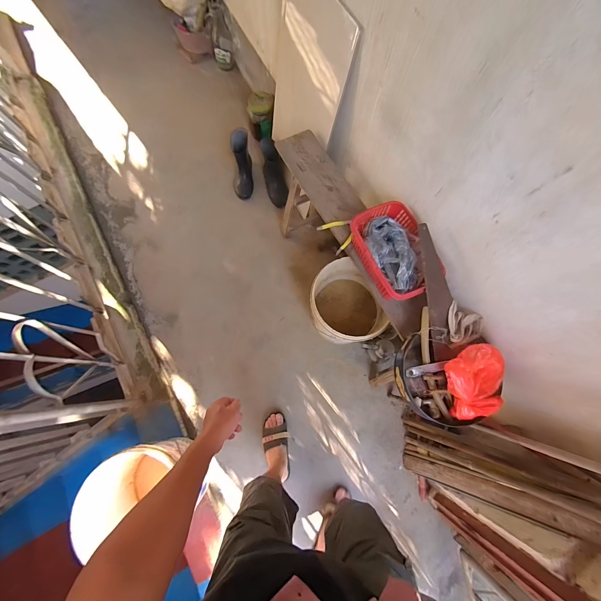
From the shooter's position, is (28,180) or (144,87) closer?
(28,180)

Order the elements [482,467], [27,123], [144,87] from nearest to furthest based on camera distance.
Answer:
1. [482,467]
2. [27,123]
3. [144,87]

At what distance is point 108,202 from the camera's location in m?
1.492

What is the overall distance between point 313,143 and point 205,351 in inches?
37.89

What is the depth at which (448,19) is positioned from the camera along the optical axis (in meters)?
0.535

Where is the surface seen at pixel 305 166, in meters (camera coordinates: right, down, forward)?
(0.019, -0.466, 1.011)

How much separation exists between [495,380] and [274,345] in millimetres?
842

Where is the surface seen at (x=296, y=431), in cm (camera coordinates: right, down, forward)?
(-1.6, 55.1, 122.6)

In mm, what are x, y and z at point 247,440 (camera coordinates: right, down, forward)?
(-223, 586, 1221)

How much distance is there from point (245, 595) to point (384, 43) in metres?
1.127

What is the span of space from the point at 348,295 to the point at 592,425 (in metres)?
0.827

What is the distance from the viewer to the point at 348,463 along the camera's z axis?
46.73 inches

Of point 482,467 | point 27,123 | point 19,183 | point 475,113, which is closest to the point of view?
point 475,113

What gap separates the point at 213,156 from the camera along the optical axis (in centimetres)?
151.4

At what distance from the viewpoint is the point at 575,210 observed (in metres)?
0.494

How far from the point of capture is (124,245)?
1.448 m

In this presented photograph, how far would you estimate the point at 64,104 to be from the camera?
169.2 centimetres

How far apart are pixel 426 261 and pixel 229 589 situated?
2.582 ft

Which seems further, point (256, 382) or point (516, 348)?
point (256, 382)

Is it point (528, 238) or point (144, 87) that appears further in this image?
point (144, 87)

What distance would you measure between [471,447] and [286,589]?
722mm

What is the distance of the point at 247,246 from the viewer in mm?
1442

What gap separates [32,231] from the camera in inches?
40.44
